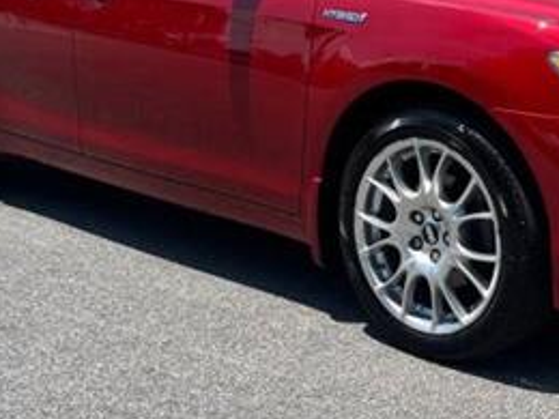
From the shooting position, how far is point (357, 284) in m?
3.64

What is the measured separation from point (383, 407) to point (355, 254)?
0.62m

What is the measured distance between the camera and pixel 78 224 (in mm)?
5111

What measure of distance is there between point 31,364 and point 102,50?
4.50 feet

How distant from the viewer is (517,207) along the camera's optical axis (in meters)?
3.13

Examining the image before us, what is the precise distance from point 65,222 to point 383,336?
2018 millimetres

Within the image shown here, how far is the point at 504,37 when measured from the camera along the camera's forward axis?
3100mm

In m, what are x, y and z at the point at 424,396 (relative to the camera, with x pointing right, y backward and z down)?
(0.41, -3.21, 0.52)

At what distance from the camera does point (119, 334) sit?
376 cm

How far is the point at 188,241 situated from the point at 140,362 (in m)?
1.34

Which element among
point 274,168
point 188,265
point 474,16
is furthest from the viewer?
point 188,265

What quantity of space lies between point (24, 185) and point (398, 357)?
2872 mm

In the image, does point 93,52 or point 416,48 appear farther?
point 93,52

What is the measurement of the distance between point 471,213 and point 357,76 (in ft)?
1.82

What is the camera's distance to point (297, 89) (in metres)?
3.65

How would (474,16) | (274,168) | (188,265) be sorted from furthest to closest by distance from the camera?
1. (188,265)
2. (274,168)
3. (474,16)

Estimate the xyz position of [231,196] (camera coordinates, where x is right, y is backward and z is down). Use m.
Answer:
(-0.16, -3.99, -0.05)

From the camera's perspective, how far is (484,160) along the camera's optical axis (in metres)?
3.17

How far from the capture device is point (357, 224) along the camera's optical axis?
358cm

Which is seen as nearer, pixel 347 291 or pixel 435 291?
pixel 435 291

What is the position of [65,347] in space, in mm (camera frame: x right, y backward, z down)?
(-645, -3665, 417)

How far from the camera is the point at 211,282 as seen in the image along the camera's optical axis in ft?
14.0
